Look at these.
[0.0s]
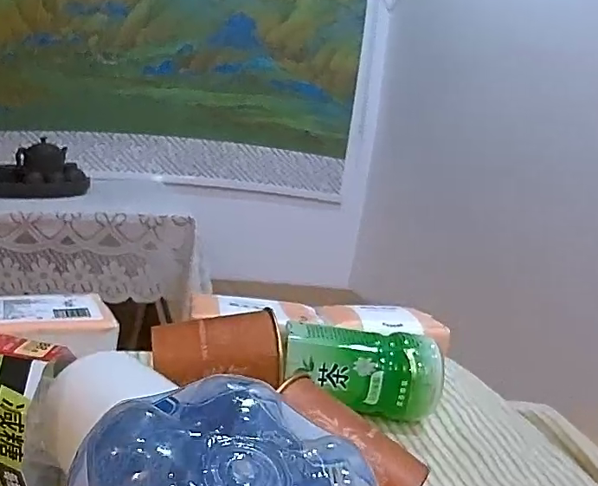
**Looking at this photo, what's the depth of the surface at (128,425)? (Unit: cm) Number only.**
8.9

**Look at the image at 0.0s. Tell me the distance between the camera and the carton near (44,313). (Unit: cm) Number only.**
36.1

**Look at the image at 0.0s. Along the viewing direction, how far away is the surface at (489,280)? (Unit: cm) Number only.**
128.3

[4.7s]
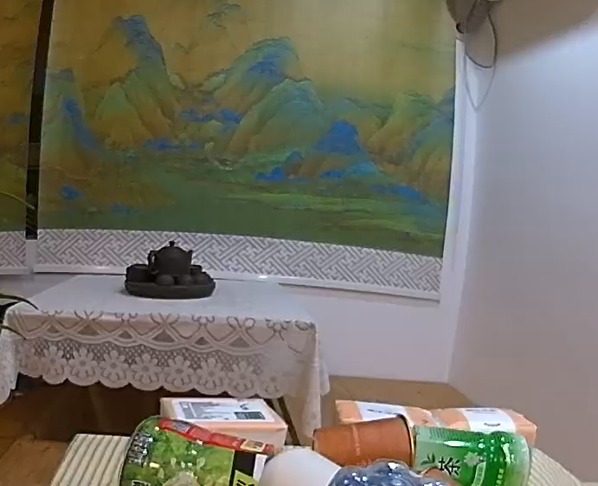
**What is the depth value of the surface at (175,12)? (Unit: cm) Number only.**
176.1

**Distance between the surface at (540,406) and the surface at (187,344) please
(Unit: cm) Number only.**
101.8

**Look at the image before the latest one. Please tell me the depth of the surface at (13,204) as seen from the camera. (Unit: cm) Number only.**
103.7

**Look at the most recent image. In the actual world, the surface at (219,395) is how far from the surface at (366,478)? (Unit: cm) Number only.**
105.9

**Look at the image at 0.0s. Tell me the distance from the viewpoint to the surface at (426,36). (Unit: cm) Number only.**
161.4

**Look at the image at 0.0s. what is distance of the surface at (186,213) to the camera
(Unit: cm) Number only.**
108.0

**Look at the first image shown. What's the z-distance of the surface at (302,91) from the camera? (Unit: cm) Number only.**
179.4

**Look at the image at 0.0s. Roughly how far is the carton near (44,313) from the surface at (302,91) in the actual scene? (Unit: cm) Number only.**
155.7

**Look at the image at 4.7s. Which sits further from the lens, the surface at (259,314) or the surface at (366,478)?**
surface at (259,314)

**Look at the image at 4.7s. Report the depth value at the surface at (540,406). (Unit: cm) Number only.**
139.5

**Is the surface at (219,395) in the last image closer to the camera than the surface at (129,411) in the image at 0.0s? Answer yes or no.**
No

